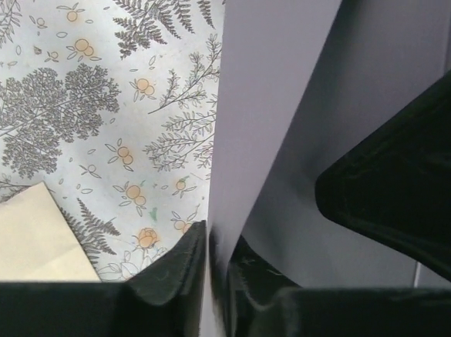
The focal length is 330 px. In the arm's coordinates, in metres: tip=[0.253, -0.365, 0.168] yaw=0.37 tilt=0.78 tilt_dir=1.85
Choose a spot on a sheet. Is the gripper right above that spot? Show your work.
Sheet: pixel (54, 92)
Spot straight below the gripper: (200, 192)
Error right in the image ≈ -0.125 m
Error up in the image ≈ 0.087 m
Image right, in the arm's axes = (cos(yaw), sin(yaw)) = (cos(0.37), sin(0.37)) = (0.932, 0.362)
Image up, in the arm's axes = (-sin(yaw), cos(yaw)) = (-0.362, 0.932)
Move = error right · image right + error up · image up = -0.125 · (0.932, 0.362) + 0.087 · (-0.362, 0.932) = (-0.148, 0.036) m
Goal = tip + move = (0.253, -0.365) + (-0.148, 0.036) = (0.105, -0.329) m
Length of the move = √((-0.148)² + 0.036²) = 0.152 m
Lined up (within 0.02 m)? 0.152 ≥ 0.02, so no
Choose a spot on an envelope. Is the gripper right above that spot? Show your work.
Envelope: pixel (11, 242)
Spot straight below the gripper: (200, 192)
Error right in the image ≈ -0.155 m
Error up in the image ≈ -0.037 m
Image right, in the arm's axes = (cos(yaw), sin(yaw)) = (cos(0.37), sin(0.37)) = (0.932, 0.362)
Image up, in the arm's axes = (-sin(yaw), cos(yaw)) = (-0.362, 0.932)
Move = error right · image right + error up · image up = -0.155 · (0.932, 0.362) + (-0.037) · (-0.362, 0.932) = (-0.131, -0.091) m
Goal = tip + move = (0.253, -0.365) + (-0.131, -0.091) = (0.122, -0.456) m
Length of the move = √((-0.131)² + (-0.091)²) = 0.160 m
Lined up (within 0.02 m)? 0.160 ≥ 0.02, so no
